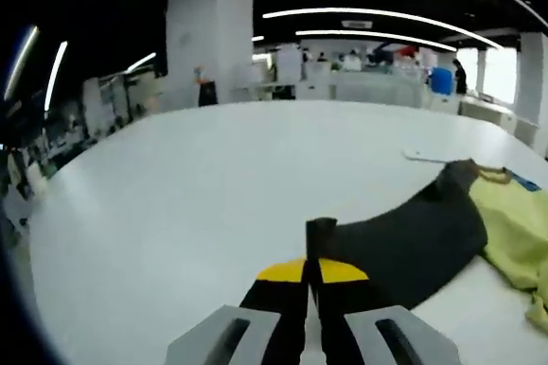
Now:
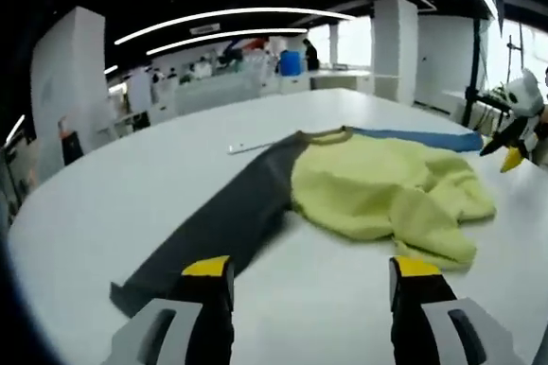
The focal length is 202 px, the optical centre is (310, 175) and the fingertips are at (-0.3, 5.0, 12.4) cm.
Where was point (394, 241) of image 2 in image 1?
[533, 296]
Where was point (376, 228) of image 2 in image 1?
[527, 279]
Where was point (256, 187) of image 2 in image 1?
[440, 204]
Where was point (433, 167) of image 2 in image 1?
out of view
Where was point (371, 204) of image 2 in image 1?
[530, 256]
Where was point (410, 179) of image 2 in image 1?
out of view
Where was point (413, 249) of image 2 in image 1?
[544, 307]
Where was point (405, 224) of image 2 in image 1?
out of view
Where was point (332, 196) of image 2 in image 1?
[503, 236]
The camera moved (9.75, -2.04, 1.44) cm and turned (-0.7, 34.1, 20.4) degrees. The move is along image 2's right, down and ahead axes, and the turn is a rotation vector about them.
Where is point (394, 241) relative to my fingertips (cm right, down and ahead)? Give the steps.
Match in image 1: (533, 296)
Lens distortion: too large to triangulate
Depth by eye ~ 19.0 cm
Right of the camera ~ 8.8 cm
Down from the camera ~ 6.9 cm
Offset = (right, down, depth) - fingertips = (8.8, 6.9, 19.0) - (-0.3, 5.0, 12.4) = (9.1, 1.9, 6.6) cm
Between the fingers? no
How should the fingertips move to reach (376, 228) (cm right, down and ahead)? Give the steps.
Match in image 1: (527, 279)
Lens distortion: large, but it mostly cancels out here
Corrected for the turn = (527, 279) rotated by (0.7, -34.1, -20.4) degrees = (371, 205)
Shift in y = 205 - 228 = -23 px
Pixels from centre = 205 - 175 = 30 px
Depth = (focal length * move down - pixels from centre * move ahead) / shift = (202 * (-2.04) - 30 * 1.44) / (-23) = (-412.08 - 43.2) / (-23) = -455.28 / (-23) = 19.8 cm
Right of the camera ~ 6.9 cm
Down from the camera ~ 5.5 cm
Offset = (right, down, depth) - fingertips = (6.9, 5.5, 19.8) - (-0.3, 5.0, 12.4) = (7.2, 0.5, 7.4) cm
Between the fingers? no
